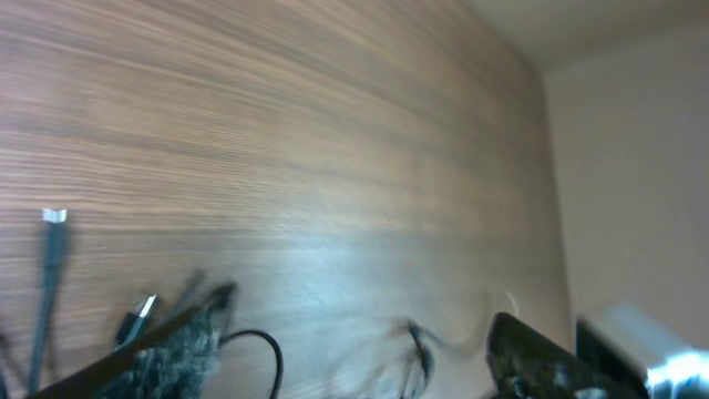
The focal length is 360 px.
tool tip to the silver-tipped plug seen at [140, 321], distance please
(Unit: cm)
18.2 cm
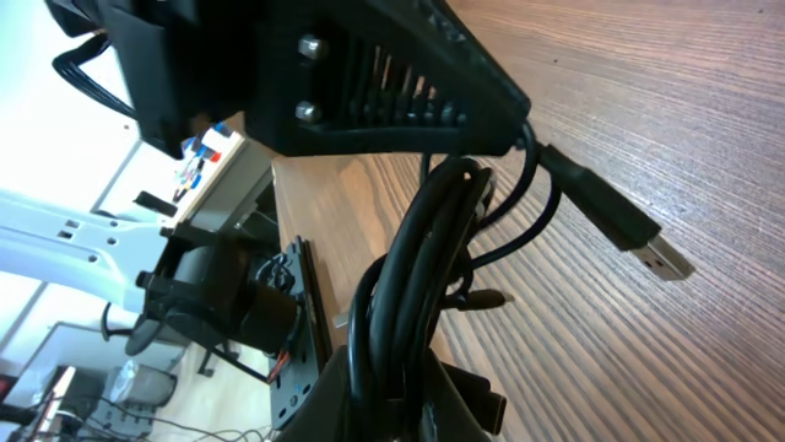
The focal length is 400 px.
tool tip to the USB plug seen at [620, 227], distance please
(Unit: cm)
7.0 cm
